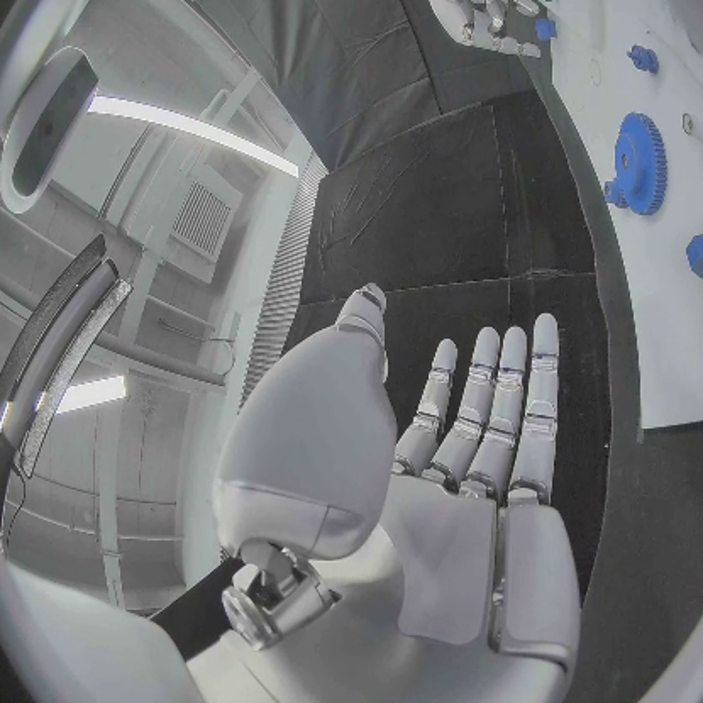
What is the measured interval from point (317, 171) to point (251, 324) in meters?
1.126

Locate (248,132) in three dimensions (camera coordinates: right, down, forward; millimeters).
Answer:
(-1167, -1856, 1910)

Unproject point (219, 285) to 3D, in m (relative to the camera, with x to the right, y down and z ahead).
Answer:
(-1.474, -0.569, 2.278)

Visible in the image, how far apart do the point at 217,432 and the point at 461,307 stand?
6.513 ft

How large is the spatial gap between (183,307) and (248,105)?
180.6 cm

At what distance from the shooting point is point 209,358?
216.2 centimetres

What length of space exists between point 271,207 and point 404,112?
1.590m

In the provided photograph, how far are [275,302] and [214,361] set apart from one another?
3.271 ft

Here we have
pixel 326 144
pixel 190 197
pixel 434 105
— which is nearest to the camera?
pixel 434 105

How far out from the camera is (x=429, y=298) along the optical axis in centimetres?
77.8

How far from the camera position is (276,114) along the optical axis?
2.126 meters

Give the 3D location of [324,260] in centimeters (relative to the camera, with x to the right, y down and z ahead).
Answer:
(-16.0, -41.7, 126.1)

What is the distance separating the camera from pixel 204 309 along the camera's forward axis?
7.202 feet

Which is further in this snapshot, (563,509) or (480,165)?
(480,165)

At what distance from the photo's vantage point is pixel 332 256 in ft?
3.976

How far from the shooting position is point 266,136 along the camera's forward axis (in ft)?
6.990

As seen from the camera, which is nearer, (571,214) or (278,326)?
(571,214)

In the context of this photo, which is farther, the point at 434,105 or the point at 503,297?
the point at 434,105

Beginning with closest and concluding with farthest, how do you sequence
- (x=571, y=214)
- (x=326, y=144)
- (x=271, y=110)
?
(x=571, y=214) → (x=326, y=144) → (x=271, y=110)

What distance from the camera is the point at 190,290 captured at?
2.031 meters

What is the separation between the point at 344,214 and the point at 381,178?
0.268 meters

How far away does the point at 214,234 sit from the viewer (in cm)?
197.7

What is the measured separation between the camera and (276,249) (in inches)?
71.27
